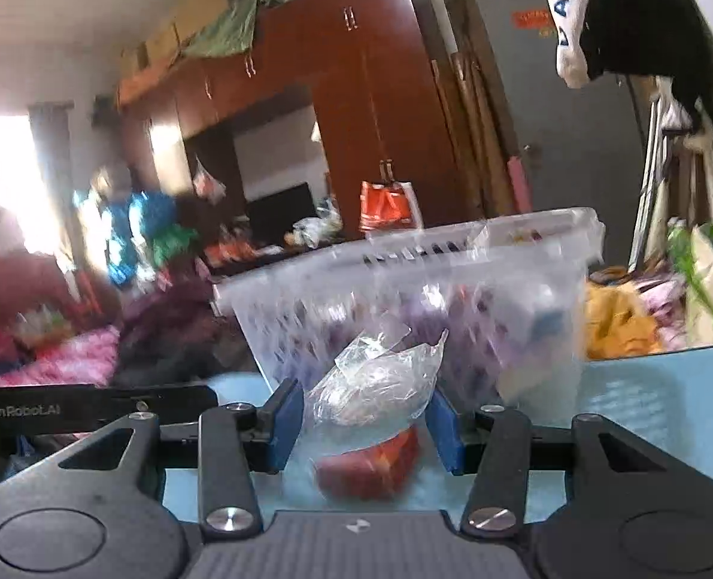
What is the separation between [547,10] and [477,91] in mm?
693

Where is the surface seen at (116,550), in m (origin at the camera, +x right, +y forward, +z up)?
(-0.030, 0.043, -0.032)

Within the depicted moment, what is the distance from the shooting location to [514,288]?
8.42 inches

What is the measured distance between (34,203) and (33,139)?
1.895 ft

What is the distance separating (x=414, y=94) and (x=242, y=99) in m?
1.21

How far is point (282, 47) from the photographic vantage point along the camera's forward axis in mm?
2506

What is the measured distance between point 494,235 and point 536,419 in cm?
18.8

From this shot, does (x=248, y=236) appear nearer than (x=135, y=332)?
No

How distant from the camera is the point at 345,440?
0.412ft

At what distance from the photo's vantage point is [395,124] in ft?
7.72

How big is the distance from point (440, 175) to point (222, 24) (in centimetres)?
186.5

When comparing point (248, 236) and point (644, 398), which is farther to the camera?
point (248, 236)

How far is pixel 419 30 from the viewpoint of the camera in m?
2.14

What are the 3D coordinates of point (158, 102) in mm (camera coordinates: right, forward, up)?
(-1582, 3078, 1478)

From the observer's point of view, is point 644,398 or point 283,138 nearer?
point 644,398

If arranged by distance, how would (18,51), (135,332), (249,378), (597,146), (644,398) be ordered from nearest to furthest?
(644,398)
(249,378)
(135,332)
(597,146)
(18,51)

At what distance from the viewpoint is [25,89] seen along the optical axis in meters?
2.74

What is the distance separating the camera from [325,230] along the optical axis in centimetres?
275.1

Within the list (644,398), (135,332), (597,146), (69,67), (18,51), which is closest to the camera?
(644,398)

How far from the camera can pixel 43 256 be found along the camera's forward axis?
2650mm

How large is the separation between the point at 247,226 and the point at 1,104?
8.053 ft

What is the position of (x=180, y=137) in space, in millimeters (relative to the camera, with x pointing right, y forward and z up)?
(-1342, 3072, 1148)

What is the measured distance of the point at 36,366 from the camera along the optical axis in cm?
163.0
